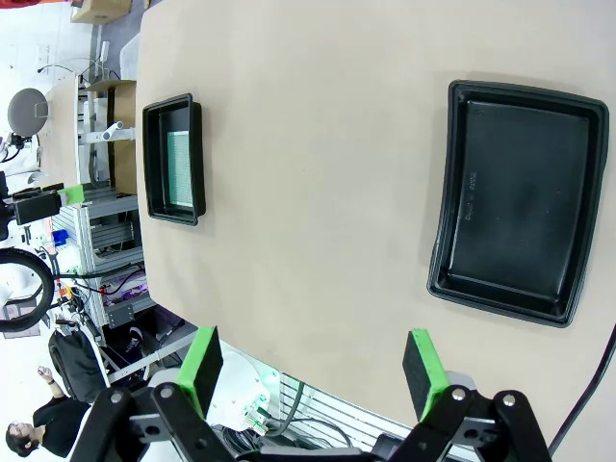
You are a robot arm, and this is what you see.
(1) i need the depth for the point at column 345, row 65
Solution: Approx. 328 millimetres.
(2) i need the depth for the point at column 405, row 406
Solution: Approx. 377 millimetres.
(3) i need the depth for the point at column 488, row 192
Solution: Approx. 276 millimetres.
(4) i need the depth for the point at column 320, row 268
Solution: Approx. 405 millimetres.
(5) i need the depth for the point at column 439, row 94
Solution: Approx. 282 millimetres.
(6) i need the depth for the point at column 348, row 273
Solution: Approx. 383 millimetres.
